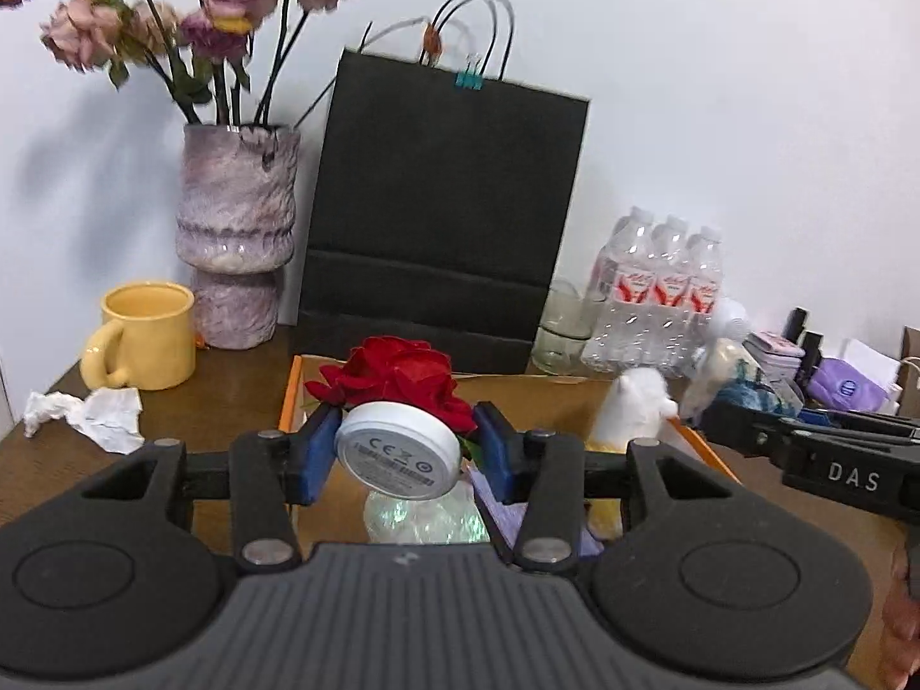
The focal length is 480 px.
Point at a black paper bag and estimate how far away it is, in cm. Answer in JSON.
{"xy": [444, 190], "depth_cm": 46.4}
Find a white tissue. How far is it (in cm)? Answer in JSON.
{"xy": [108, 416], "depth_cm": 33.1}
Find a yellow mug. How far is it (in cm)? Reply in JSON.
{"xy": [143, 345], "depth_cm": 38.5}
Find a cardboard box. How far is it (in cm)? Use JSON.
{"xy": [532, 402], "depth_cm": 42.4}
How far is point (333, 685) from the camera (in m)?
0.036
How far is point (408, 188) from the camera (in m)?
0.461
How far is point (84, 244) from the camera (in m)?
0.569
